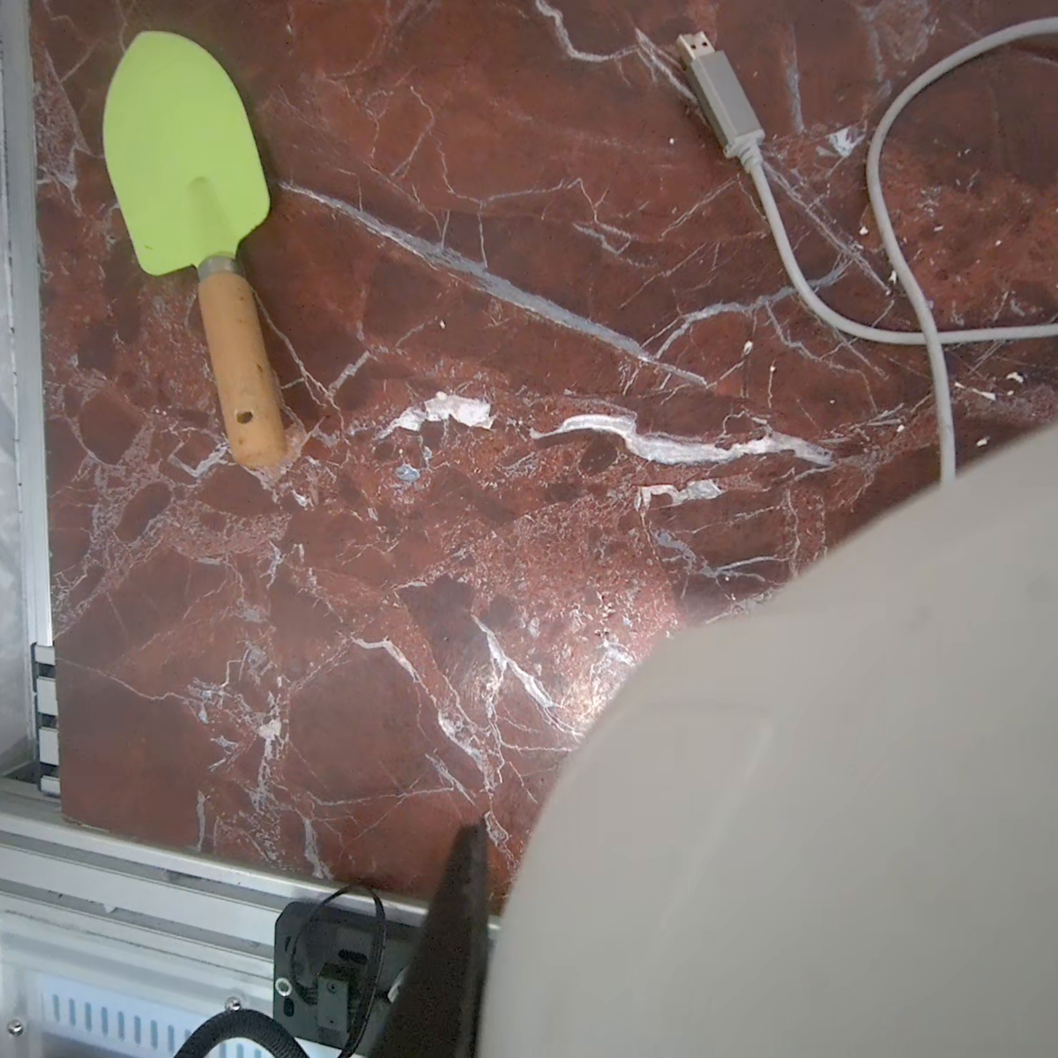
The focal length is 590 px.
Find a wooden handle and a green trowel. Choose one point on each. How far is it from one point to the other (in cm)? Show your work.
Wooden handle: pixel (246, 383), depth ~ 25.5 cm
Green trowel: pixel (187, 178), depth ~ 27.2 cm
Offset across the image ~ 9.8 cm
Depth offset = 27.2 - 25.5 = 1.7 cm
Straight-line distance = sqrt(offset across the image**2 + depth offset**2) = sqrt(9.8**2 + 1.7**2) = 9.9 cm
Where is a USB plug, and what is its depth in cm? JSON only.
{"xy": [710, 71], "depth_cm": 23.1}
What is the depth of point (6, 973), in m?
0.363
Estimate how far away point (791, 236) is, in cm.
24.1
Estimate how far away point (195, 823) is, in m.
0.329
